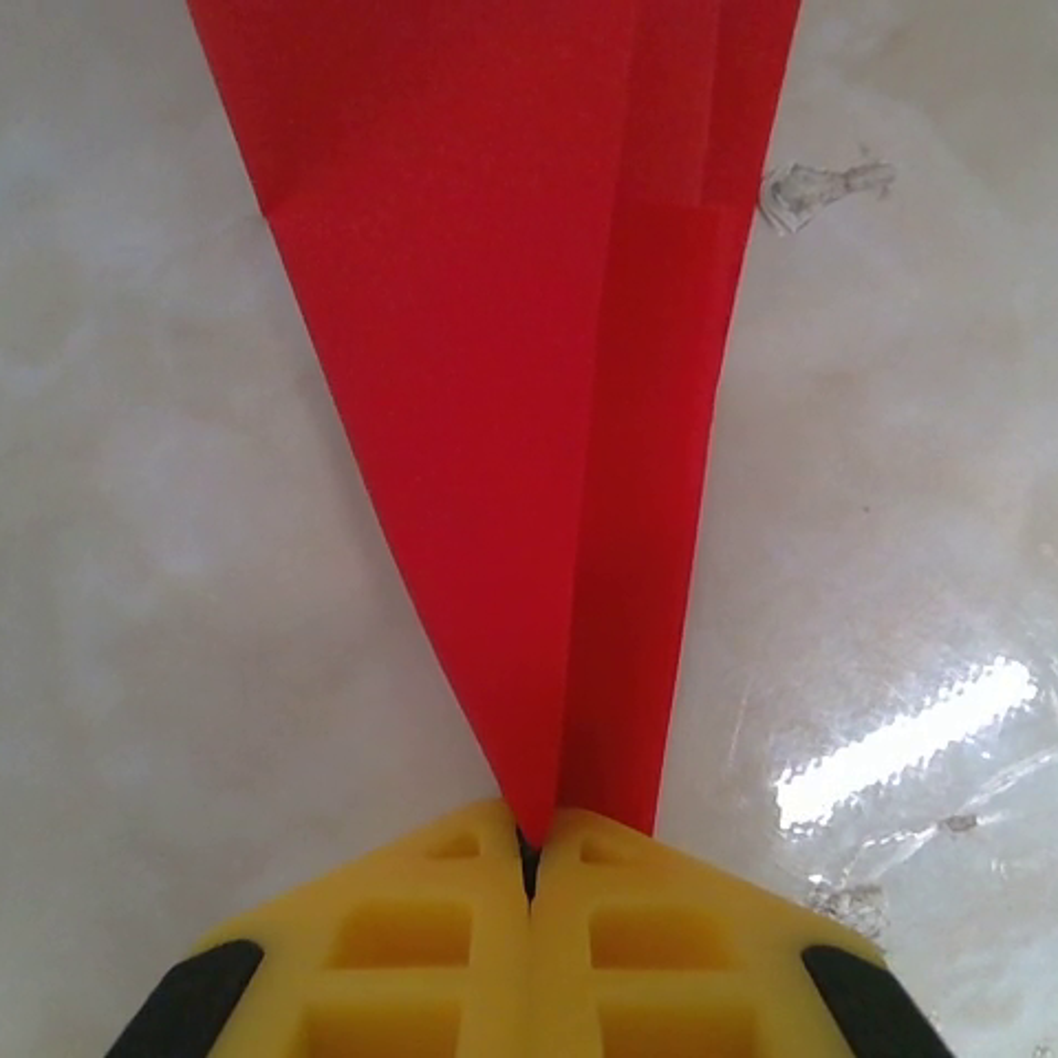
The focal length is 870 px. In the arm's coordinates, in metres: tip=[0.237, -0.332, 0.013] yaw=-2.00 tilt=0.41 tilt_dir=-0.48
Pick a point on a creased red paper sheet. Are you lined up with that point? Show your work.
Creased red paper sheet: pixel (508, 186)
Where the gripper would land: (532, 844)
Gap right in the picture ≈ -0.003 m
Gap up in the picture ≈ 0.070 m
Picture right, in the arm's axes = (cos(yaw), sin(yaw)) = (cos(-2.00), sin(-2.00)) = (-0.416, -0.909)
Picture up, in the arm's axes = (-sin(yaw), cos(yaw)) = (0.909, -0.416)
Move = gap right × picture right + gap up × picture up = -0.003 × (-0.416, -0.909) + 0.070 × (0.909, -0.416) = (0.065, -0.026) m
Goal = tip + move = (0.237, -0.332) + (0.065, -0.026) = (0.302, -0.358) m
Distance to move = √(0.065² + (-0.026)²) = 0.070 m
Lined up (within 0.02 m)? 0.070 ≥ 0.02, so no
